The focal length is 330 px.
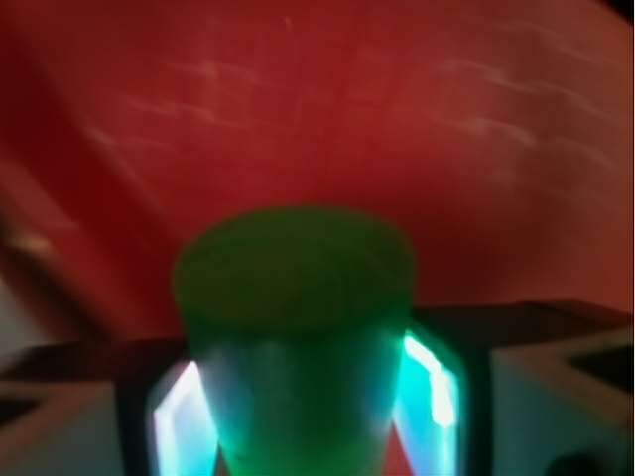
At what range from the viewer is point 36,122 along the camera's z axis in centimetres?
7.9

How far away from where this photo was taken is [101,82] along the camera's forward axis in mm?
75

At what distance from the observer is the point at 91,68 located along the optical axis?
0.07 metres

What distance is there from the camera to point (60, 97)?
0.08m

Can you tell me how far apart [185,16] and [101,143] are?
0.04 m

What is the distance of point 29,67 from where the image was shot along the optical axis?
74 mm

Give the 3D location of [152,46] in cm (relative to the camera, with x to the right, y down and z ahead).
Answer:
(-3.4, -4.5, 7.1)

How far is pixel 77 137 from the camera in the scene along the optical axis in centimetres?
8.0

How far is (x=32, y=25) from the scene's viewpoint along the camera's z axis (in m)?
0.07

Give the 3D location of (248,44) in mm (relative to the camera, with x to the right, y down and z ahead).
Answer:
(-12, -43, 69)

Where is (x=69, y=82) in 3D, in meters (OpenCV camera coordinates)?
(-0.057, -0.039, 0.075)

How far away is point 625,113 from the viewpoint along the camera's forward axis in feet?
0.21

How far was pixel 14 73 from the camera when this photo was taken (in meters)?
0.07
